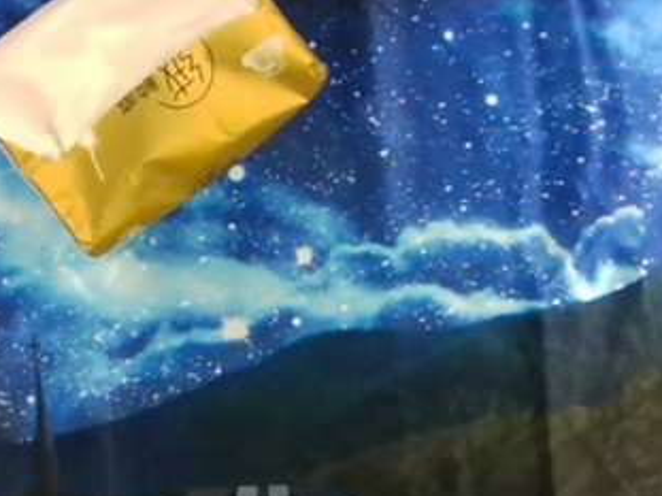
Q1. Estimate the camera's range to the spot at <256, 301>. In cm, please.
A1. 46.3 centimetres

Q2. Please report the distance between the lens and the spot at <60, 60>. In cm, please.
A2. 38.8 centimetres

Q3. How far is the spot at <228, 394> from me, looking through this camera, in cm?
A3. 46.1 centimetres

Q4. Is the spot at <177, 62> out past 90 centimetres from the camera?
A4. no

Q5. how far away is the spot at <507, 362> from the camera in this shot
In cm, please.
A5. 48.1 centimetres

